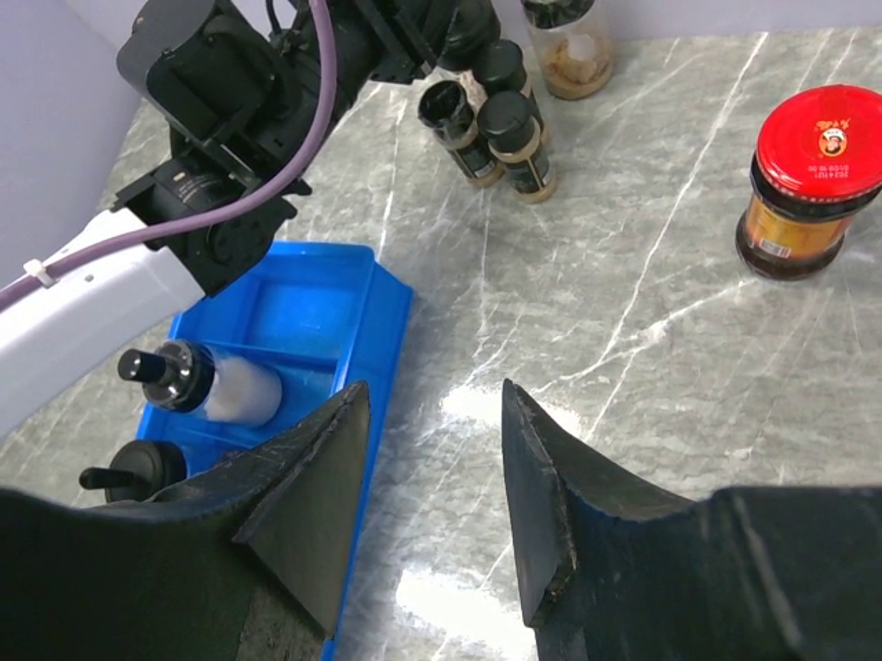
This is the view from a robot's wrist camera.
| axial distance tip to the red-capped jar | 16.0cm |
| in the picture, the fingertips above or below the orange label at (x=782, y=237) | below |
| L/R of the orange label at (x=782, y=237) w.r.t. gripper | right |
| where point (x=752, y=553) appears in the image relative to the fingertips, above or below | below |
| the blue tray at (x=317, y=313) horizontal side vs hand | left |
